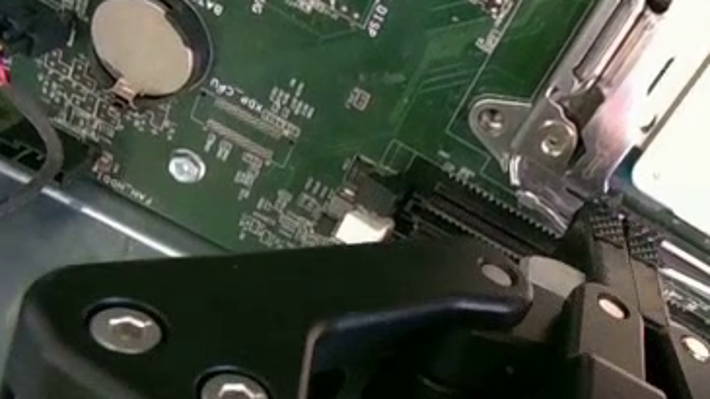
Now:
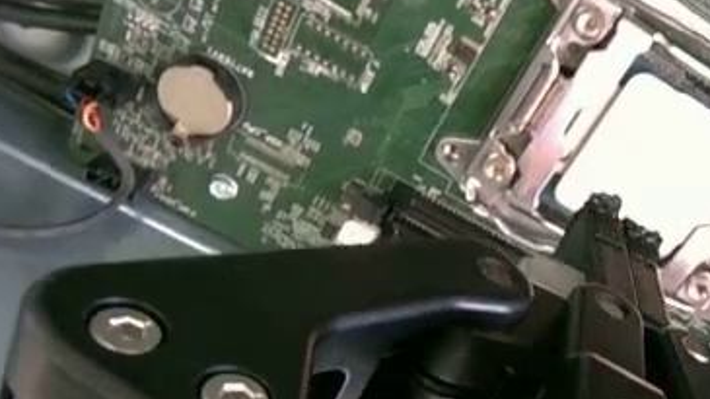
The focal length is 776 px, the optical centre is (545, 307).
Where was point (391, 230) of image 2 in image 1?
[409, 224]
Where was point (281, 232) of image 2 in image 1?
[263, 227]
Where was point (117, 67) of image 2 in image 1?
[38, 0]
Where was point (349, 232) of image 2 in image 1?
[351, 227]
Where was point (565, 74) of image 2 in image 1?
[653, 8]
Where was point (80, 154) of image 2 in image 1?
out of view
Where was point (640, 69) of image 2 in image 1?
out of view
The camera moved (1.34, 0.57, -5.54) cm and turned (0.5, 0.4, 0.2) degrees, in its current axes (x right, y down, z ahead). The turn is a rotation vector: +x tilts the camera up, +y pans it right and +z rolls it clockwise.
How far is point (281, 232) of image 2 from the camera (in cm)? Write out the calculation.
Match in image 1: (263, 227)
Lens distortion: small
Without the rotation = (263, 227) rotated by (-0.5, -0.4, -0.2) degrees = (257, 235)
Disparity in x = 257 - 281 = -24 px
Pixels from centre = 257 - 545 = -288 px
Depth = (focal length · move right - pixels from centre · move ahead) / disparity = (776 · 1.34 - (-288) · (-5.54)) / (-24) = (1039.84 - 1595.52) / (-24) = -555.68 / (-24) = 23.2 cm
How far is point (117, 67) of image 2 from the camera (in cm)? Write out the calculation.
Match in image 1: (38, 0)
Lens distortion: too large to triangulate
Depth by eye ≈ 20.8 cm
